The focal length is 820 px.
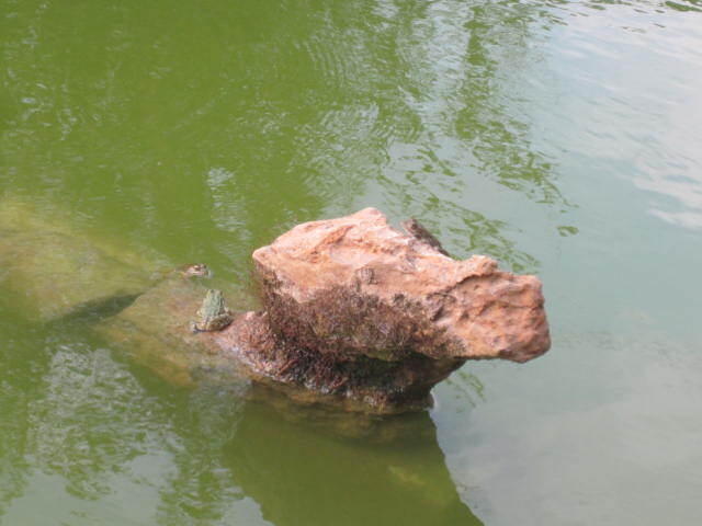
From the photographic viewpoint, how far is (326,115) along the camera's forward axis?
809 cm

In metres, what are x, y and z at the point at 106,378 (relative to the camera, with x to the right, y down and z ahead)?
(-1.39, 0.66, 4.66)

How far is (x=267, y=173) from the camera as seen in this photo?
277 inches

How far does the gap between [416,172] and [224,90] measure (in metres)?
2.23

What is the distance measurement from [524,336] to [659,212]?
4.04 metres

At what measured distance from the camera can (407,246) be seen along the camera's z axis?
13.6ft

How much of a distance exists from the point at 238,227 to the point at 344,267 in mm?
2224

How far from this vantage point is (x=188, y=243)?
6.04m

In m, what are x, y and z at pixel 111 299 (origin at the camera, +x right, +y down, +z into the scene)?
(-1.53, 0.24, 5.25)

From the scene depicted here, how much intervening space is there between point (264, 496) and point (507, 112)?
18.7ft

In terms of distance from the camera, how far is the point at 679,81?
9.91m

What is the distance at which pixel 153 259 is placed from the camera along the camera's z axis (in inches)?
228

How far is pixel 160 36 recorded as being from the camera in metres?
9.13

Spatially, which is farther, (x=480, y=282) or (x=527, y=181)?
(x=527, y=181)

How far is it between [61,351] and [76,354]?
0.28 ft

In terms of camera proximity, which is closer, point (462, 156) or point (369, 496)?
point (369, 496)

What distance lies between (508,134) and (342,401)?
14.6ft

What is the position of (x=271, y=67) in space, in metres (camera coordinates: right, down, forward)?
(-0.85, -2.10, 8.81)

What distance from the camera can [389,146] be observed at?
7750 millimetres

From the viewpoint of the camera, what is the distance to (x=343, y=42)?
972 centimetres

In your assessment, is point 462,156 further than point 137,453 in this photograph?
Yes

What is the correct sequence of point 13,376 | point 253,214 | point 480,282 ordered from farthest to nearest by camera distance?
point 253,214, point 13,376, point 480,282

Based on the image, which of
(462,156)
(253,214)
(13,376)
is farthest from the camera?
(462,156)
